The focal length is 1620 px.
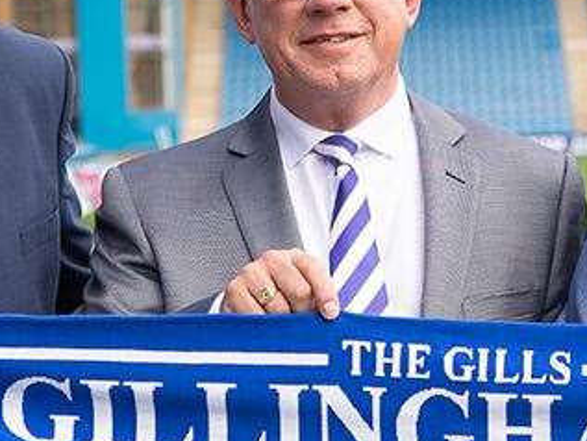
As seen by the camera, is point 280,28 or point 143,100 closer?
point 280,28

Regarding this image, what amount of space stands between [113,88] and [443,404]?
1160 inches

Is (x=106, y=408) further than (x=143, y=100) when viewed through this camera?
No

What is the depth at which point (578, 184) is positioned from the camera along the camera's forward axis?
2.87 metres

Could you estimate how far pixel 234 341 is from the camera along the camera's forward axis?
256 centimetres

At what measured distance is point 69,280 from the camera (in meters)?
3.09

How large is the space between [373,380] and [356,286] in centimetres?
19

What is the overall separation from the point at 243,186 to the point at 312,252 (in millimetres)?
185

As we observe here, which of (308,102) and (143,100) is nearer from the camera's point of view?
(308,102)

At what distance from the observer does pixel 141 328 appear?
2.59m

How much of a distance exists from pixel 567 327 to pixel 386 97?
52cm

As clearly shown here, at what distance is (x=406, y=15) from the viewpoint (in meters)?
2.71

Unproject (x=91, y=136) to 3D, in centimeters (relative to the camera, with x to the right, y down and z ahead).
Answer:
(-392, -164, 3177)

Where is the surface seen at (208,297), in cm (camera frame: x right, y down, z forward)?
(-14, 13, 270)

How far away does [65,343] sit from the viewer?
2.63 m

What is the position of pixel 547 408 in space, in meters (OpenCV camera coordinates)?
(0.40, 0.30, 2.54)

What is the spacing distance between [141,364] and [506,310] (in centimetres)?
60

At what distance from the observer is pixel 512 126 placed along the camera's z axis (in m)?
32.3

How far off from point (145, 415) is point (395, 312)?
1.45 feet

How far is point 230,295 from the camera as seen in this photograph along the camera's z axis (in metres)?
2.50

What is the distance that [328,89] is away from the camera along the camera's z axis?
8.58 ft
